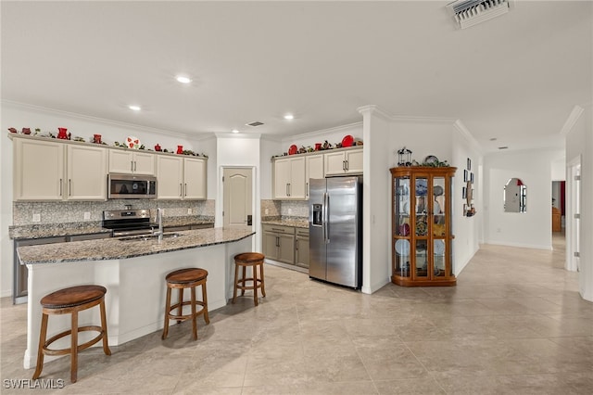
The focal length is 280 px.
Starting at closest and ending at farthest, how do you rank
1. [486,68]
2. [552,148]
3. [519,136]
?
[486,68]
[519,136]
[552,148]

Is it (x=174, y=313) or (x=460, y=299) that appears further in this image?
(x=460, y=299)

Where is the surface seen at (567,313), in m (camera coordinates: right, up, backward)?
(3.41, -1.46, -3.54)

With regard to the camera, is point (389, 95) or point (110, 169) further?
point (110, 169)

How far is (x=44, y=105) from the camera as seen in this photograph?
4.20m

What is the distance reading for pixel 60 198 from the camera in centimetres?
426

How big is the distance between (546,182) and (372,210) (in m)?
6.33

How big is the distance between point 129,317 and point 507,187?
9.49 meters

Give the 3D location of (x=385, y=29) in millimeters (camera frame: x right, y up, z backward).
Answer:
(729, 1372, -2297)

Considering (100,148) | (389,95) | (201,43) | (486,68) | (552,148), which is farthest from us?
(552,148)

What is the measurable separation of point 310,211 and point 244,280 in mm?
1699

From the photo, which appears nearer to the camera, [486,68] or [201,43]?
[201,43]

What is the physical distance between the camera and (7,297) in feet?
13.2

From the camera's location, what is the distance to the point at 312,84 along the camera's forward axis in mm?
3449

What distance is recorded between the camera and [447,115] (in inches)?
182

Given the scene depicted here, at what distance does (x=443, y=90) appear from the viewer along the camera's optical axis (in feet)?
11.8

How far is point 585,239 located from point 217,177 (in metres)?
6.20

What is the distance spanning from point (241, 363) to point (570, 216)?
6.56 metres

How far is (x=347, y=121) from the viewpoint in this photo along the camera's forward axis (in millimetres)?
5141

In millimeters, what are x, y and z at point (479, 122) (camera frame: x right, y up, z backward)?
(3322, 1354, -5113)

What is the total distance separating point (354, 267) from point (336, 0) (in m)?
3.54

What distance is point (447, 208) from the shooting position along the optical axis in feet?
15.3

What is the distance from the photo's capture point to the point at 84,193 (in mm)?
4520
